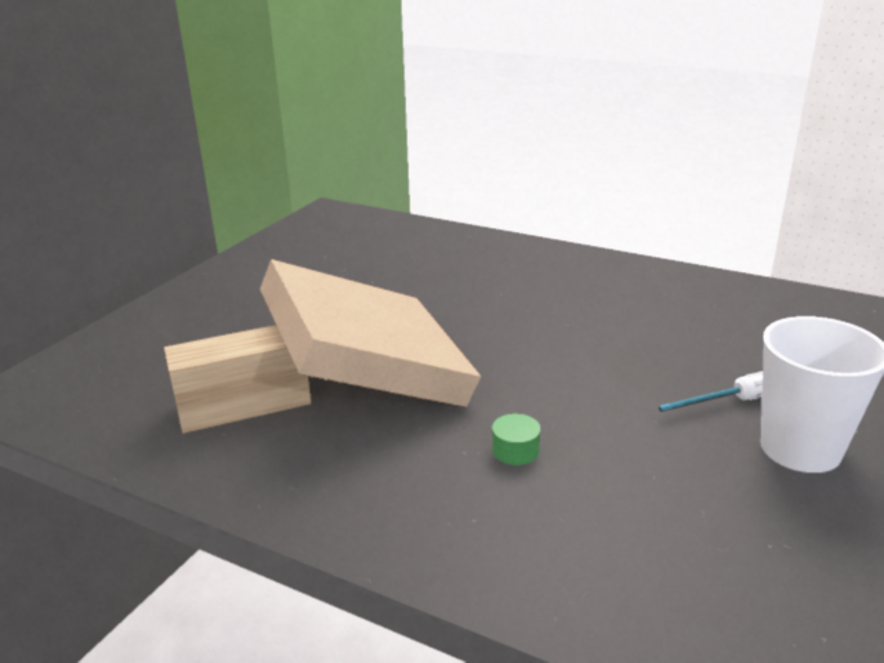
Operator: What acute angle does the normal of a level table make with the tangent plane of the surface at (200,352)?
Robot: ~90 deg.
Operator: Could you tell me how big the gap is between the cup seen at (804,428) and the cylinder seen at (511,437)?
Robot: ~170 millimeters.
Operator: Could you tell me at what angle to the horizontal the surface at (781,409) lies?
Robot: ~82 deg.
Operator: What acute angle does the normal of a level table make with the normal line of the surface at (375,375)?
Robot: ~90 deg.
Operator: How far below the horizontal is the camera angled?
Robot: ~29 deg.
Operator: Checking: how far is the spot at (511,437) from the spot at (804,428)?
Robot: ~213 millimeters.
